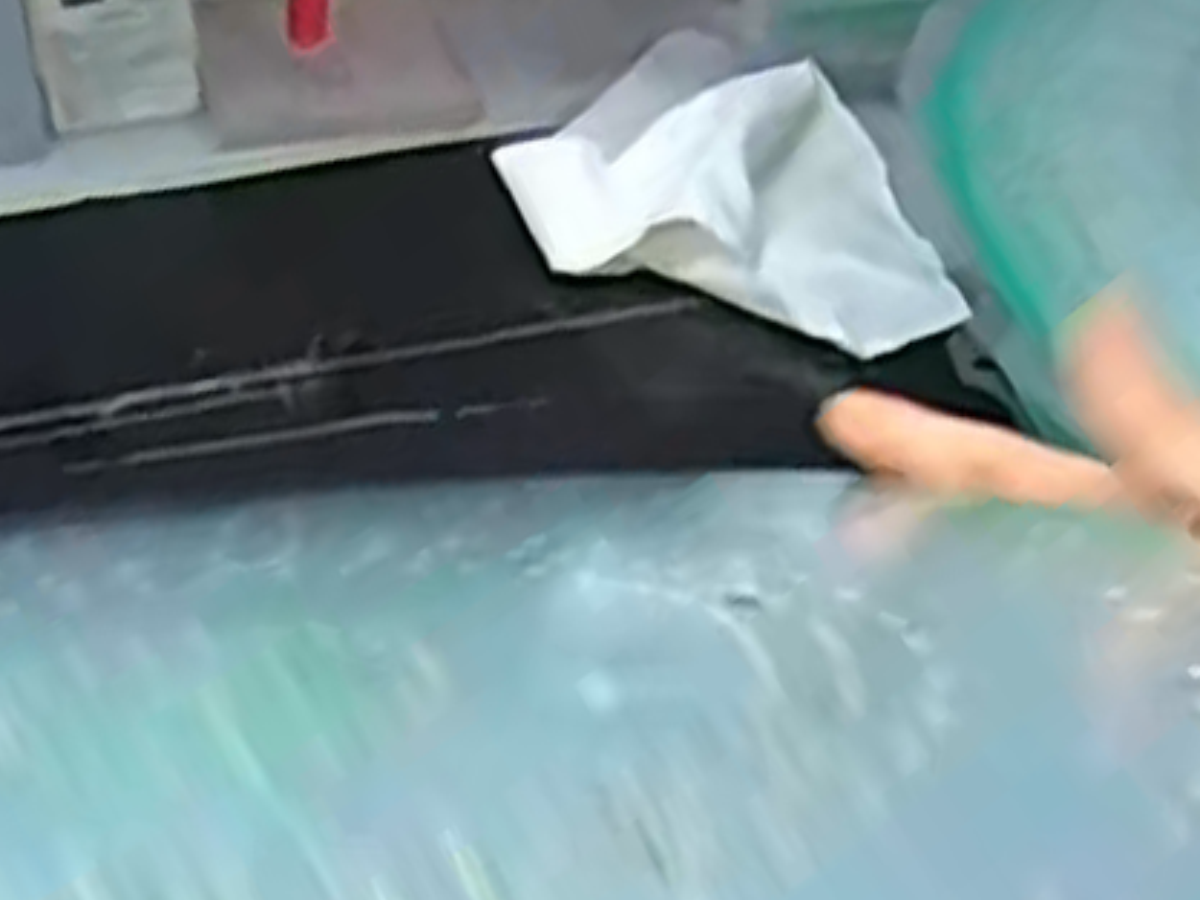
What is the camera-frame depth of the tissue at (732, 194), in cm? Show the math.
Opposite edges: (675, 31), (861, 359)
True span parallel to the image plane ≈ 11.8 cm
Span in the image = √((861 − 675)² + (359 − 31)²) = 377 px
Focal length ≈ 1920 px
Distance = focal length × true span / span in the image = 1920 × 11.8 / 377 = 60.1 cm
